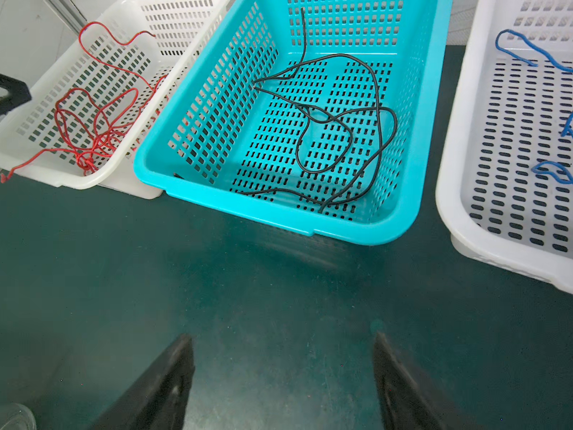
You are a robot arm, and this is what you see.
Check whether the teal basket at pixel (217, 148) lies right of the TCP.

no

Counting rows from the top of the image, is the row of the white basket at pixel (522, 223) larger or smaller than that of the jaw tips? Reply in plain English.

The row number is smaller for the white basket at pixel (522, 223).

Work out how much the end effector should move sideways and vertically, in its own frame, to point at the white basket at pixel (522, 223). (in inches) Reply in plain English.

Move 8.9 inches to the right and 1.0 inches down.

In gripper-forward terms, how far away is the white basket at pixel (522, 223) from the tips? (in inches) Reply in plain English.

Still 5.2 inches.

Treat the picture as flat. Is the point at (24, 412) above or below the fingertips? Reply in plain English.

The point at (24, 412) appears below the fingertips in the picture.

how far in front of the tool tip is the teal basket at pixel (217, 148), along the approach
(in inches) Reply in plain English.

That'd be 10.2 inches.

